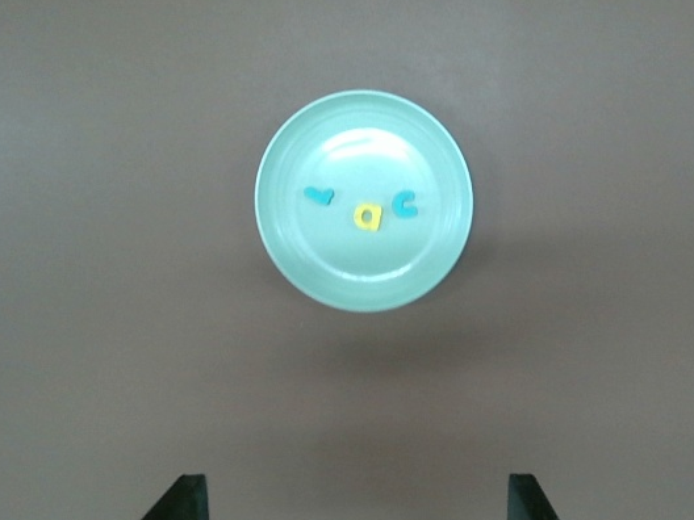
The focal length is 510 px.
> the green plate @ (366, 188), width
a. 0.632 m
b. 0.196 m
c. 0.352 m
b. 0.196 m
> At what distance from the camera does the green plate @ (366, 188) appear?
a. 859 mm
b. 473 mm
b. 473 mm
